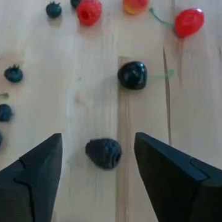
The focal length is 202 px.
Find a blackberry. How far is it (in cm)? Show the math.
Pixel: (103, 153)
Endpoints: (86, 154), (121, 154)
Size in the image = 121 - 86 = 35 px
Physical size: about 2.6 cm
Depth = focal length * physical size / size in the image = 202 * 2.6 / 35 = 15.0 cm
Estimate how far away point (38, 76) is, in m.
0.179
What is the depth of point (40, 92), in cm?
17.4
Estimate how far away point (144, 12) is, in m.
0.203
